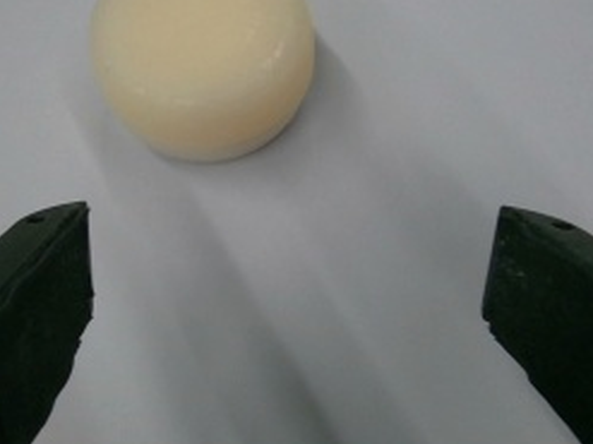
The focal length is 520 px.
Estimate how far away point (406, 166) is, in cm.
16.2
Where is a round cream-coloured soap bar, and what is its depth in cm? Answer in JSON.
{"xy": [205, 49], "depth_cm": 13.7}
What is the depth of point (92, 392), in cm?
14.4
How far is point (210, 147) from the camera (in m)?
0.148
